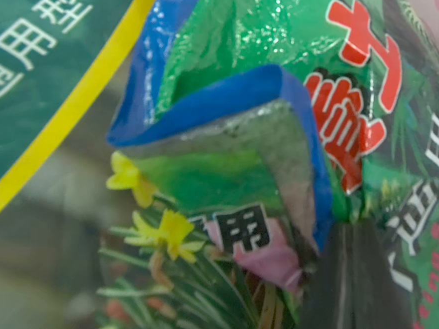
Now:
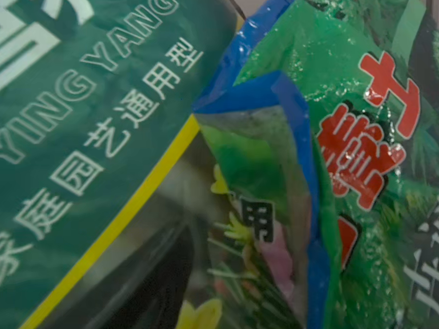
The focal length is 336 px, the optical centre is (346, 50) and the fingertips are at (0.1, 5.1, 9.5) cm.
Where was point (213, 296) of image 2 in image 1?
[104, 324]
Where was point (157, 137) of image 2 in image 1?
[20, 120]
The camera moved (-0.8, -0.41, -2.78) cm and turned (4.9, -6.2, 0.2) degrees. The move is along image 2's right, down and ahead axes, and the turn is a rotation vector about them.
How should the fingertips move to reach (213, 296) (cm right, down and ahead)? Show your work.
Match in image 1: (104, 324)
Lens distortion: small
With the camera's turn undone = (104, 324) rotated by (-4.9, 6.2, -0.2) degrees = (141, 354)
Parallax in x = 141 - 213 = -72 px
Pixels from centre = 141 - 346 = -205 px
Depth = (focal length * move right - pixels from centre * move ahead) / parallax = (336 * (-0.8) - (-205) * (-2.78)) / (-72) = (-268.8 - 569.9) / (-72) = -838.7 / (-72) = 11.6 cm
Right of the camera ≈ -4.7 cm
Down from the camera ≈ 7.9 cm
From the fingertips = (right, down, depth) - fingertips = (-4.7, 7.9, 11.6) - (0.1, 5.1, 9.5) = (-4.8, 2.8, 2.1) cm
If I closed now, would that point be between the fingertips? no
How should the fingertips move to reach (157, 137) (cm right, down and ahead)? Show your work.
Match in image 1: (20, 120)
Lens distortion: small
With the camera's turn undone = (20, 120) rotated by (-4.9, 6.2, -0.2) degrees = (79, 144)
Parallax in x = 79 - 157 = -78 px
Pixels from centre = 79 - 346 = -267 px
Depth = (focal length * move right - pixels from centre * move ahead) / parallax = (336 * (-0.8) - (-267) * (-2.78)) / (-78) = (-268.8 - 742.26) / (-78) = -1011.06 / (-78) = 13.0 cm
Right of the camera ≈ -7.4 cm
Down from the camera ≈ 3.1 cm
From the fingertips = (right, down, depth) - fingertips = (-7.4, 3.1, 13.0) - (0.1, 5.1, 9.5) = (-7.5, -2.0, 3.5) cm
If I closed now, would that point be between the fingertips? no
